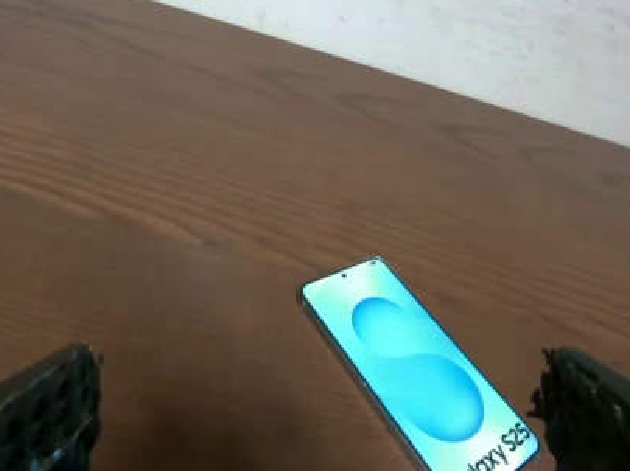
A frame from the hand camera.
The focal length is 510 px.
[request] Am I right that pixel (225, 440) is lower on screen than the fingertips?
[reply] yes
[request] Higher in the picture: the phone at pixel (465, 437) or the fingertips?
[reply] the fingertips
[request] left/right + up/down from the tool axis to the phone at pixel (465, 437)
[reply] right by 7.6 cm, then down by 15.3 cm
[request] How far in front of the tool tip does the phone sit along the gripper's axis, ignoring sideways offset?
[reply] 10.7 cm
